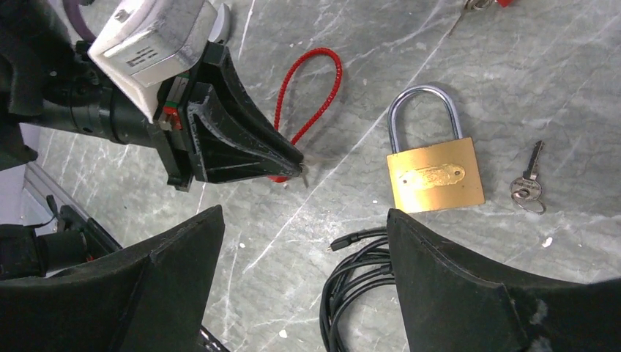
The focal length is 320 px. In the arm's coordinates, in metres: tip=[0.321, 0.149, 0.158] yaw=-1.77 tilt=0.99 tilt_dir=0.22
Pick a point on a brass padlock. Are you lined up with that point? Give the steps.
Brass padlock: at (434, 170)
Going straight down, the gripper lands at: (394, 197)
Offset right in the image ≈ 0.032 m
Offset up in the image ≈ 0.022 m
Image right, in the arm's axes = (cos(yaw), sin(yaw)) = (cos(-1.77), sin(-1.77)) = (-0.198, -0.980)
Image up, in the arm's axes = (-sin(yaw), cos(yaw)) = (0.980, -0.198)
Move = offset right × image right + offset up × image up = 0.032 × (-0.198, -0.980) + 0.022 × (0.980, -0.198) = (0.015, -0.036) m
Goal = tip + move = (0.321, 0.149) + (0.015, -0.036) = (0.336, 0.113) m
Length of the move = √(0.015² + (-0.036)²) = 0.039 m
Lined up (within 0.02 m)? 0.039 ≥ 0.02, so no
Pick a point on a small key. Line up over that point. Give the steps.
Small key: at (526, 190)
Going straight down, the gripper lands at: (394, 197)
Offset right in the image ≈ 0.092 m
Offset up in the image ≈ 0.007 m
Image right, in the arm's axes = (cos(yaw), sin(yaw)) = (cos(-1.77), sin(-1.77)) = (-0.198, -0.980)
Image up, in the arm's axes = (-sin(yaw), cos(yaw)) = (0.980, -0.198)
Move = offset right × image right + offset up × image up = 0.092 × (-0.198, -0.980) + 0.007 × (0.980, -0.198) = (-0.011, -0.092) m
Goal = tip + move = (0.321, 0.149) + (-0.011, -0.092) = (0.310, 0.057) m
Length of the move = √((-0.011)² + (-0.092)²) = 0.093 m
Lined up before the move (within 0.02 m)? 0.093 ≥ 0.02, so no
